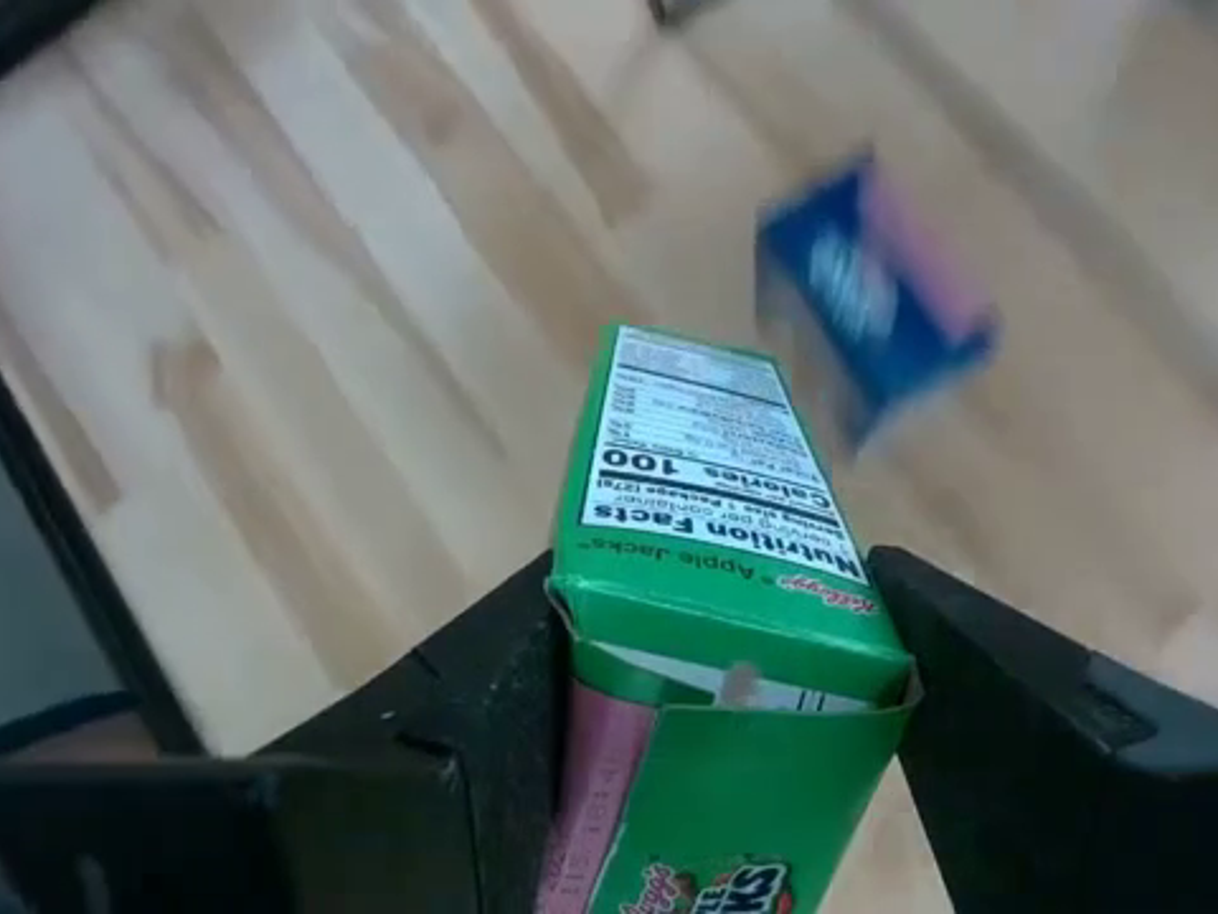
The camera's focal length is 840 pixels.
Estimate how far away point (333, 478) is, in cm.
39.2
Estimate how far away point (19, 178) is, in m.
0.450
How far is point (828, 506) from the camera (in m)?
0.118
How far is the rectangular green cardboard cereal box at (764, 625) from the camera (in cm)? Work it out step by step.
Physical span: about 3.6 cm
Opposite edges: (563, 618), (895, 631)
Span in the image = sqrt((895 - 563)^2 + (631 - 618)^2) = 332 px
Distance from the camera = focal length * physical span / span in the image = 840 * 3.6 / 332 = 9.1 cm
